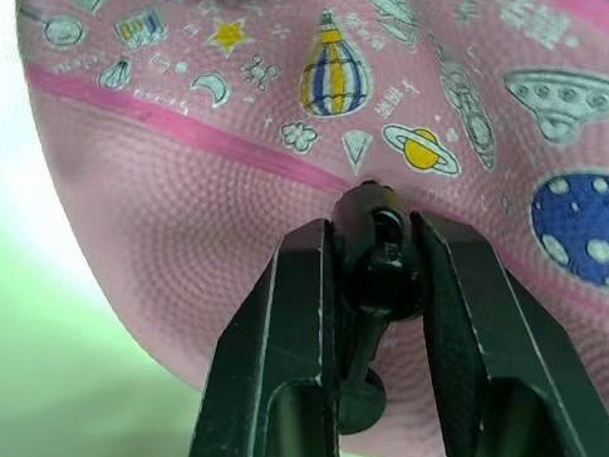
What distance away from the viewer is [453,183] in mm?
107

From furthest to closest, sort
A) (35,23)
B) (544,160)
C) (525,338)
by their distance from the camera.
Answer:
1. (35,23)
2. (544,160)
3. (525,338)

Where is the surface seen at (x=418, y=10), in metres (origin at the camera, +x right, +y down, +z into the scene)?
(0.025, -0.047, 0.102)

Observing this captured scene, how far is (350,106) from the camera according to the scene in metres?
0.114

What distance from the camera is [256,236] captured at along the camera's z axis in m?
0.116

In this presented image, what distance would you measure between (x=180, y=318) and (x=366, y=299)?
48 mm

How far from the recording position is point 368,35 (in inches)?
4.34

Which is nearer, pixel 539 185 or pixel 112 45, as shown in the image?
pixel 539 185

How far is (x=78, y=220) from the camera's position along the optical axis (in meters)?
0.112

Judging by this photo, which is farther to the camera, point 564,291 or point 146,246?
point 146,246

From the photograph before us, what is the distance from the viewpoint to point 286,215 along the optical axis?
0.117 m

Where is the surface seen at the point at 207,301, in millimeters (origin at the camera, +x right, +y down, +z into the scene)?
(-22, 17, 114)

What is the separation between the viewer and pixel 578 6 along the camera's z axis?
73 millimetres

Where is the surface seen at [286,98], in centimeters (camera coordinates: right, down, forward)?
(-0.4, -3.1, 11.6)

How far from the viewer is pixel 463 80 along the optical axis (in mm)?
98

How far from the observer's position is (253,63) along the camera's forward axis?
115 millimetres

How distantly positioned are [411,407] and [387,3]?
0.087 meters

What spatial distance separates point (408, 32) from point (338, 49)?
17mm

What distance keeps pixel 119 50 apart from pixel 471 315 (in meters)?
0.095

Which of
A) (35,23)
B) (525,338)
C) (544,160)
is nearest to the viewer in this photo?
(525,338)

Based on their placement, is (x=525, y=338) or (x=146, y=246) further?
(x=146, y=246)

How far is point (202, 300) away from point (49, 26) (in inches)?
2.83

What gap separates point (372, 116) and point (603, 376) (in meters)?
0.069
